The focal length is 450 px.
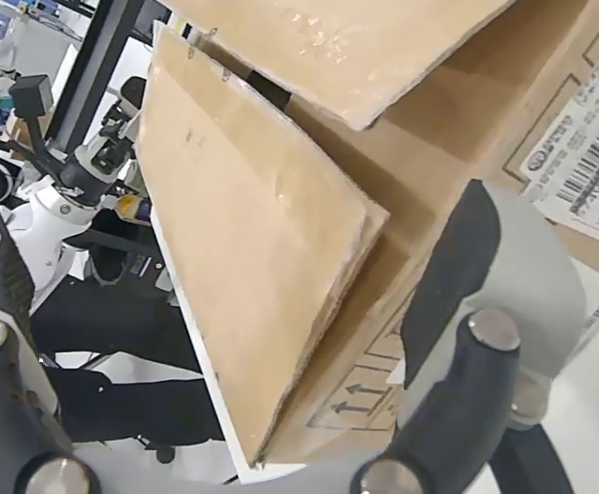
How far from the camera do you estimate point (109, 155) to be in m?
0.453

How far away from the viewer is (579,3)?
122mm

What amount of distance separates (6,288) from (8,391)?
0.026 meters

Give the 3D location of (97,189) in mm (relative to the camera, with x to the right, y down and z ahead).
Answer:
(-222, -56, 477)

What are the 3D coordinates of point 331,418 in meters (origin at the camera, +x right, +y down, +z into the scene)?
(0.011, 0.065, 0.187)

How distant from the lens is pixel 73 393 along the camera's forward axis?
81.9 centimetres

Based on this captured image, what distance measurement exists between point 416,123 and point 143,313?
0.866 m

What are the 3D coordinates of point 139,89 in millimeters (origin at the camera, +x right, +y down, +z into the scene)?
(-193, -181, 507)

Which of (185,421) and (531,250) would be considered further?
(185,421)

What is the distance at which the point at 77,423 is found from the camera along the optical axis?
810 mm

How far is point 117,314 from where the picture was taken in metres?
0.881

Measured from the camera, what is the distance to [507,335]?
0.080m

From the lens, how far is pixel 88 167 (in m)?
0.455

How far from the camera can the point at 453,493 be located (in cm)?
6.9

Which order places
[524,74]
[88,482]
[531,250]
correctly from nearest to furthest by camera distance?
[88,482] < [531,250] < [524,74]

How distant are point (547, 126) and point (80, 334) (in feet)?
2.823

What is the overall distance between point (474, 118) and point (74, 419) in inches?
34.20

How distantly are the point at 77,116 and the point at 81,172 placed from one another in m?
0.360

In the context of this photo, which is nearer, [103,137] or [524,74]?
[524,74]

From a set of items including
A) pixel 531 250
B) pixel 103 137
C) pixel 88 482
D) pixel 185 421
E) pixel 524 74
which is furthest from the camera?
pixel 185 421

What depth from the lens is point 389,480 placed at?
0.063 meters

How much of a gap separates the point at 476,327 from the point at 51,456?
67 millimetres

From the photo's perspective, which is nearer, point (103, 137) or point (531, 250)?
point (531, 250)
